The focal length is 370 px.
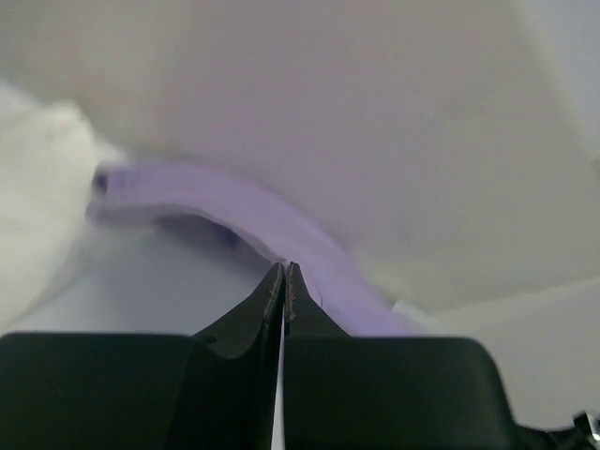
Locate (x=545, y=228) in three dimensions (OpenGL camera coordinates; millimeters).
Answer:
(467, 0, -694)

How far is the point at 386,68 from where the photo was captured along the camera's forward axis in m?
0.458

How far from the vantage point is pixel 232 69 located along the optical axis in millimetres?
482

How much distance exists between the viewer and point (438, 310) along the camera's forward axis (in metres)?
1.070

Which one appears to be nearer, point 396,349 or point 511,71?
point 396,349

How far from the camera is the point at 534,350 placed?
2.830 feet

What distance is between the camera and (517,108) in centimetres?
48.6

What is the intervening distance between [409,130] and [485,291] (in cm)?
59.5

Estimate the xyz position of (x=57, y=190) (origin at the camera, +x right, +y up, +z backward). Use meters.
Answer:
(-0.309, 0.048, -0.465)

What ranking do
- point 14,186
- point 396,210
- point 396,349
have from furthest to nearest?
point 396,210 → point 14,186 → point 396,349

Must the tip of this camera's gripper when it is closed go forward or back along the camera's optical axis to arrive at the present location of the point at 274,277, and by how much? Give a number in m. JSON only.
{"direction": "back", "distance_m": 0.023}

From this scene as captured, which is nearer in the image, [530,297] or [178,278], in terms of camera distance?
[178,278]

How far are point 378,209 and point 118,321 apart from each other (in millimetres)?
472

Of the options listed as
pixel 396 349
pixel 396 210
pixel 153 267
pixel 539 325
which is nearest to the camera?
pixel 396 349

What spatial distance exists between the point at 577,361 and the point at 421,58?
2.502 ft

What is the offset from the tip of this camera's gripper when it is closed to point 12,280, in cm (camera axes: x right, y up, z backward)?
(-31.5, -4.2, -25.7)

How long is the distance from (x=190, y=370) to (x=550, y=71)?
555 millimetres

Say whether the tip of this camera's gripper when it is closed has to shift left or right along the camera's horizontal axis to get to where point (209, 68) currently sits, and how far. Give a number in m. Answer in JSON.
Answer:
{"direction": "left", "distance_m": 0.114}

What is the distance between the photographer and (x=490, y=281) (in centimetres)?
89.3

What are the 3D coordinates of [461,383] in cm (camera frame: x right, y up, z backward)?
(1.4, -1.3, -3.1)

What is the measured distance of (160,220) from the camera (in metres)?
0.600

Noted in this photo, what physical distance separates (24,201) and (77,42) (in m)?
0.216

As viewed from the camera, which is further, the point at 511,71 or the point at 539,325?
the point at 539,325

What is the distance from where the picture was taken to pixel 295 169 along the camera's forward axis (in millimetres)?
631

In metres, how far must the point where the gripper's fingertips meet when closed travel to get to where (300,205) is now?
0.570

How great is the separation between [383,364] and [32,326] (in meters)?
0.513

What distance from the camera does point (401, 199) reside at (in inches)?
26.21
